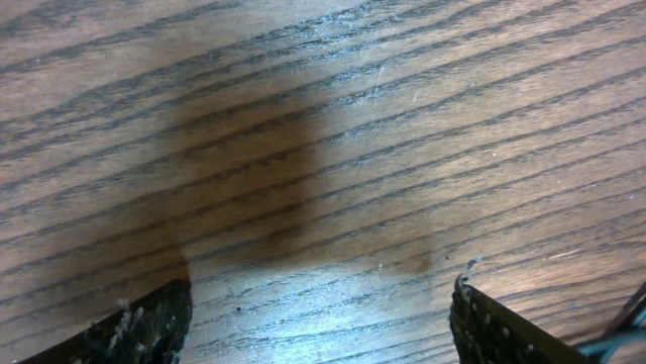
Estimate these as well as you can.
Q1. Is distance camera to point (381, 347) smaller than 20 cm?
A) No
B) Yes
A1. B) Yes

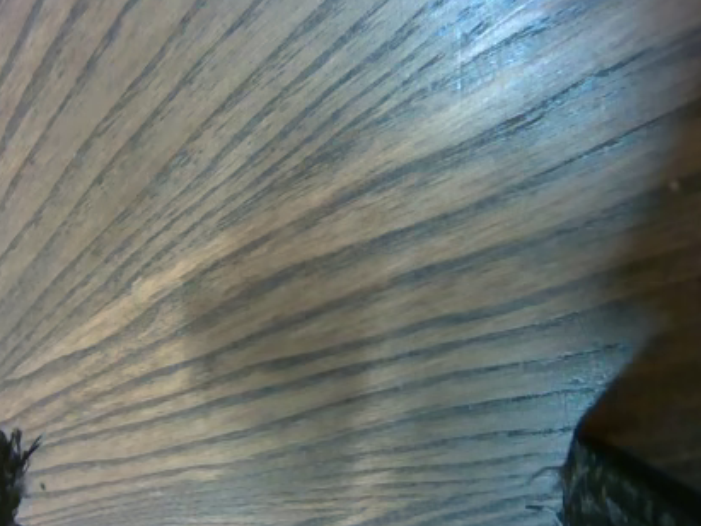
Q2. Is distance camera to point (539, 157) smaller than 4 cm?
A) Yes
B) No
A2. B) No

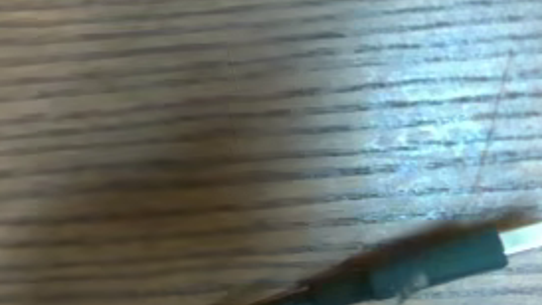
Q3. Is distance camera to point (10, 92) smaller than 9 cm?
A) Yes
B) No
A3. B) No

